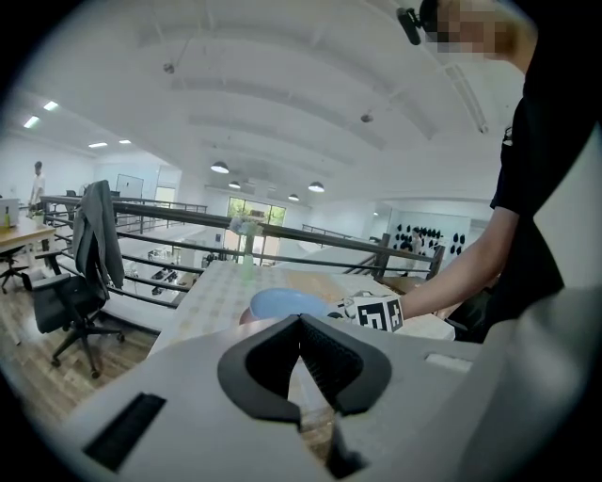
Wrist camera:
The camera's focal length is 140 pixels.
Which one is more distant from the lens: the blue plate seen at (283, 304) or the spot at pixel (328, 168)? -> The spot at pixel (328, 168).
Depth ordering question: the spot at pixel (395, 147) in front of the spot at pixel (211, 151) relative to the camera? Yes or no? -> Yes.
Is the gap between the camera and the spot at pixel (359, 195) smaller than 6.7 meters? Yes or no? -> Yes.
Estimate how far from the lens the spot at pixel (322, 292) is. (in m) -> 0.73 meters.
